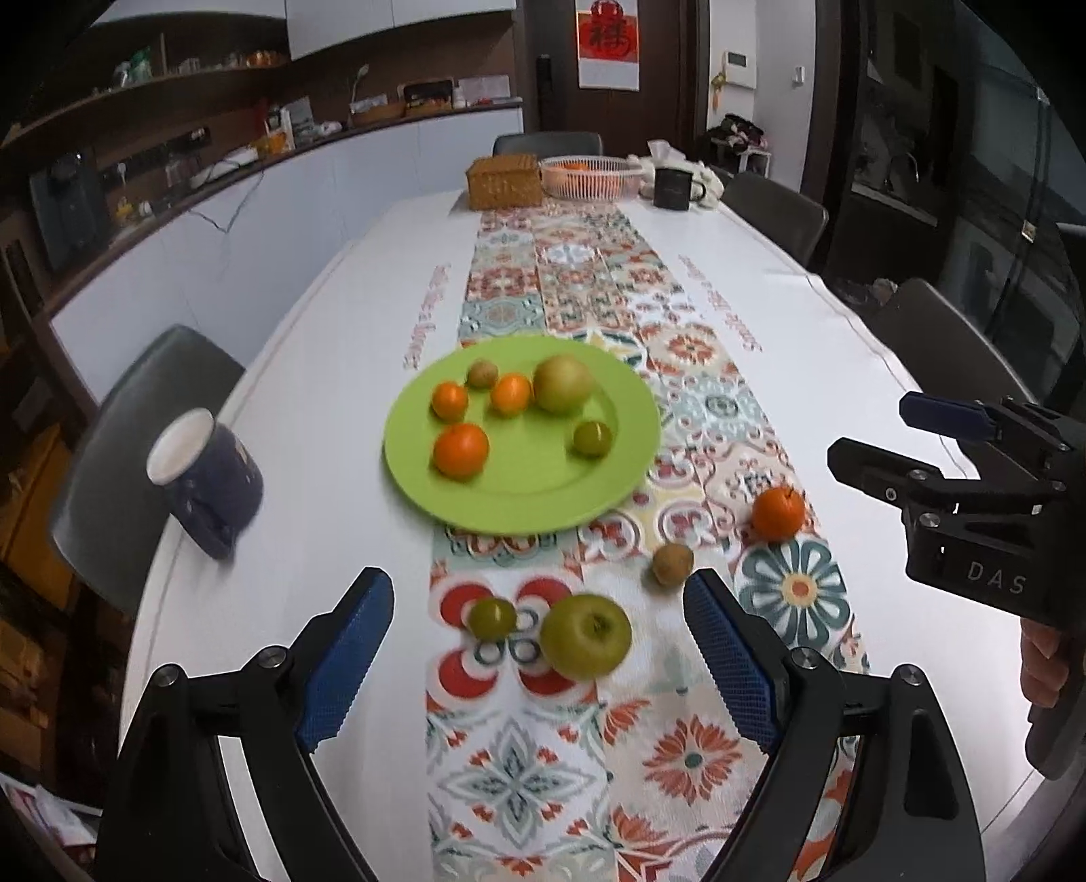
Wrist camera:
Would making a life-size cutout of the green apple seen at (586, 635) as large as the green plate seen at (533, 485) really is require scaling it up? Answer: Yes.
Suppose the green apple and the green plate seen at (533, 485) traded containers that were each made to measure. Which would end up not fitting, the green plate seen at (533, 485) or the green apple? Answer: The green plate.
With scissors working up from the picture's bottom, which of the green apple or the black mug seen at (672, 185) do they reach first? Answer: The green apple.
